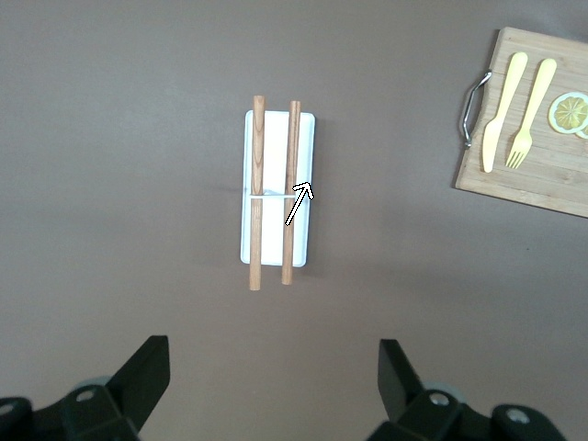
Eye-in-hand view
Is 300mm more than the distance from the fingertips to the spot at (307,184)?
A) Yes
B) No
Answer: B
